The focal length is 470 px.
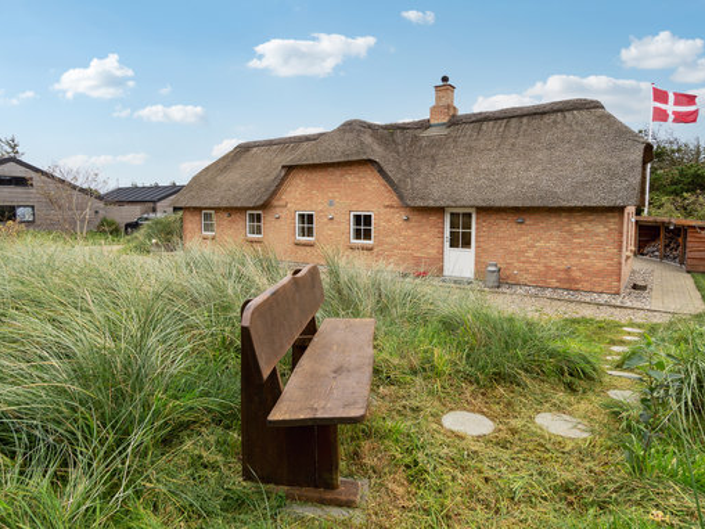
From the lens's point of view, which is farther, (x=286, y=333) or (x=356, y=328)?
(x=356, y=328)

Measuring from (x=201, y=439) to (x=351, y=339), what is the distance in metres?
1.19

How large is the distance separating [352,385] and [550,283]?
396 inches

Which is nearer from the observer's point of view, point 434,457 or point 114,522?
point 114,522

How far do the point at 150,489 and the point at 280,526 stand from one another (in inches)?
25.7

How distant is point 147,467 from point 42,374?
2.27ft

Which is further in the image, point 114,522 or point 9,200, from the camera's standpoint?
point 9,200

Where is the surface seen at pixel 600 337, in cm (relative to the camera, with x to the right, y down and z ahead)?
(344, 101, 650)

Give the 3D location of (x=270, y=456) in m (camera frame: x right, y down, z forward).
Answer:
(-0.42, 0.98, 2.38)

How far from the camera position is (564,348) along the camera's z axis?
4261mm

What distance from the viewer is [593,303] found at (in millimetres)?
9473

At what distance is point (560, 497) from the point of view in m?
2.48

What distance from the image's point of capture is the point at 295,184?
50.6ft

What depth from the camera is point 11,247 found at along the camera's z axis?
5.15 m

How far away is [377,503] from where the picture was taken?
2.38 m

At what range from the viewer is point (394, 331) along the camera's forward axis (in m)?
4.69

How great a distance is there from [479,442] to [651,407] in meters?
1.07

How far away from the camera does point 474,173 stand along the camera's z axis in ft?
40.7

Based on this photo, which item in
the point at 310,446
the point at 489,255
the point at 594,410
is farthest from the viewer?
the point at 489,255

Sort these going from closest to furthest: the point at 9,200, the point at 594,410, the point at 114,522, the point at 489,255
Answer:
1. the point at 114,522
2. the point at 594,410
3. the point at 489,255
4. the point at 9,200

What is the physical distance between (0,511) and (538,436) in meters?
2.97

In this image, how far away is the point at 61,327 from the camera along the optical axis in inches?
119

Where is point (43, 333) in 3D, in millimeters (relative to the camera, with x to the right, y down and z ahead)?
(-1765, 392, 2635)
